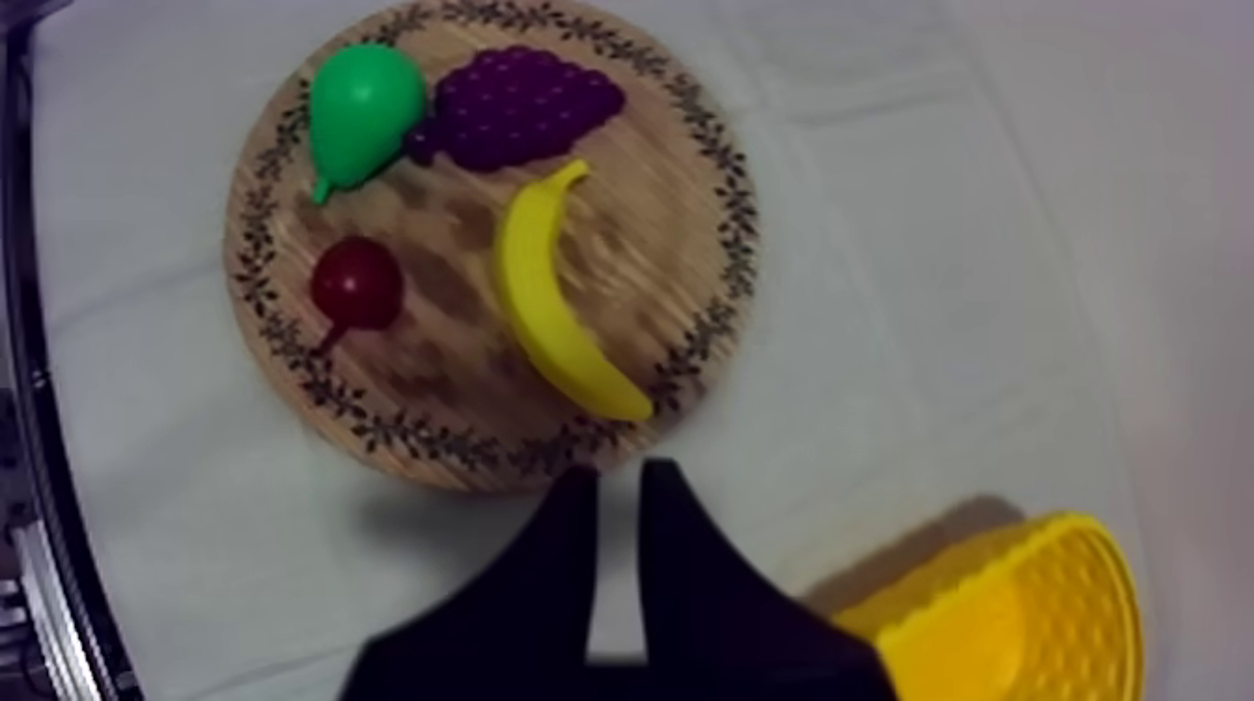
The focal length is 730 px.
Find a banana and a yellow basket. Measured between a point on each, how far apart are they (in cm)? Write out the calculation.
Banana: pixel (571, 364), depth: about 35.0 cm
Yellow basket: pixel (1003, 623), depth: about 42.0 cm
Offset in the image plane: about 32.6 cm
Depth offset = 42.0 - 35.0 = 7.0 cm
Total distance = sqrt(offset in the image plane^2 + depth offset^2) = sqrt(32.6^2 + 7.0^2) = 33.3 cm
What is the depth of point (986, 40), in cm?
48.8
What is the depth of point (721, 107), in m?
0.44
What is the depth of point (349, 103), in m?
0.33
